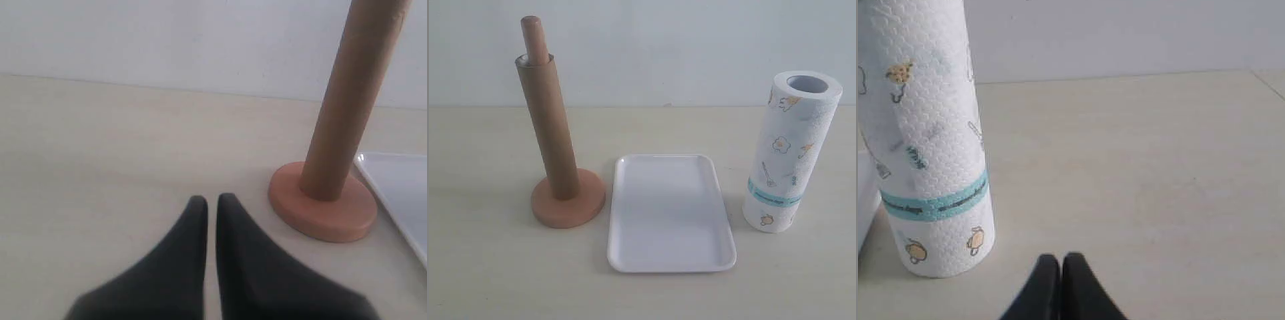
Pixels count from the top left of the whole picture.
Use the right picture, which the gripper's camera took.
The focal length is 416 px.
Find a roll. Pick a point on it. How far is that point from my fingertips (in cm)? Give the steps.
Where the fingertips would meet: pixel (1061, 282), depth ≈ 12.0 cm
Roll: pixel (921, 131), depth ≈ 26.9 cm
Ahead = object depth - fingertip depth = 26.9 - 12.0 = 14.9 cm
Right of the fingertips ≈ -9.1 cm
Down from the fingertips ≈ -5.8 cm
Straight-line distance = √(ahead² + right² + down²) = √(14.9² + (-9.1)² + (-5.8)²) = 18.4 cm
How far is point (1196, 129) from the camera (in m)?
0.536
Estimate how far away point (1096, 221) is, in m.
0.395
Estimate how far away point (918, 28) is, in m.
0.238
